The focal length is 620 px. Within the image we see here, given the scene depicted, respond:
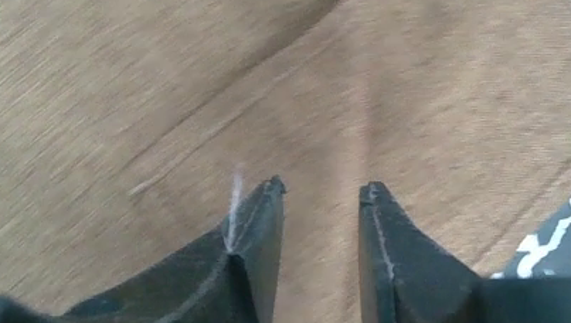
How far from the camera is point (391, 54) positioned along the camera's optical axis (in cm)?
20.7

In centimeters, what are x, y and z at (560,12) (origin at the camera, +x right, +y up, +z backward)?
(9.8, 5.3, -20.6)

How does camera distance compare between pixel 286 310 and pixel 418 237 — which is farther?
pixel 286 310

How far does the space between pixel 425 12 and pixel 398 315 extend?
0.506 ft

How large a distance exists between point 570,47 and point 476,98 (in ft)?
0.128

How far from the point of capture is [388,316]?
0.079m

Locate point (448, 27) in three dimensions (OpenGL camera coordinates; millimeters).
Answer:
(57, 46, -206)

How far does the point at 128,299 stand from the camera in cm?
8.2

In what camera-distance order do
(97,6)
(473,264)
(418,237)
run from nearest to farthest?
(418,237), (97,6), (473,264)

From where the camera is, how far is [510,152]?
0.704ft

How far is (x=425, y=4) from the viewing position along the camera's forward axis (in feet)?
0.672

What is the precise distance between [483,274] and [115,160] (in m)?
0.136

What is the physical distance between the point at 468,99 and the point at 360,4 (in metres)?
0.050

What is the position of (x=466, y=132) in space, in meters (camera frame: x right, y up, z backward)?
(0.064, 0.010, -0.212)

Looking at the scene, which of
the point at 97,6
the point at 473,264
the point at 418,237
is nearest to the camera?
the point at 418,237

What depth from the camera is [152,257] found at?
8.52 inches

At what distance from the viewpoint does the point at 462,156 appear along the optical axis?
21.4 centimetres

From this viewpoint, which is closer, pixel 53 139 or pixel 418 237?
pixel 418 237

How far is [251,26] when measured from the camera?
0.204m

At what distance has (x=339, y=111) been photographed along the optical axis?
0.210 meters

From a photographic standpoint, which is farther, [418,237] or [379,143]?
[379,143]

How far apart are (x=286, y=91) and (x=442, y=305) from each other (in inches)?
5.57

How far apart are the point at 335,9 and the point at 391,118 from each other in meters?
0.042
